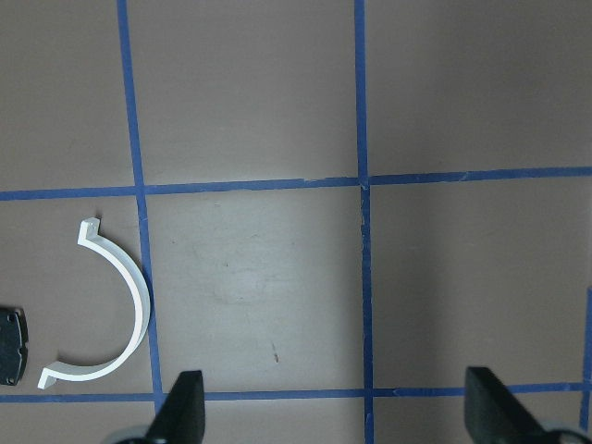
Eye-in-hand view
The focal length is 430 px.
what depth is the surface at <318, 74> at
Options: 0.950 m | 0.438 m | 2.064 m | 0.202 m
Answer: 0.438 m
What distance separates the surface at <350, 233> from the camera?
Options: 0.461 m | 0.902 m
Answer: 0.461 m
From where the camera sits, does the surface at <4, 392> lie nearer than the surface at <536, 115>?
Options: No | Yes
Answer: No
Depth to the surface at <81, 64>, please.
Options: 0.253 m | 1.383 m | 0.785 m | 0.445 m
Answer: 0.445 m
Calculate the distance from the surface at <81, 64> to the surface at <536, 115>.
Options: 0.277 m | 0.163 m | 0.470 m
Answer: 0.470 m
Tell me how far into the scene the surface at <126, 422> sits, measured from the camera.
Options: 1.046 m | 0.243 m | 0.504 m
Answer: 0.504 m
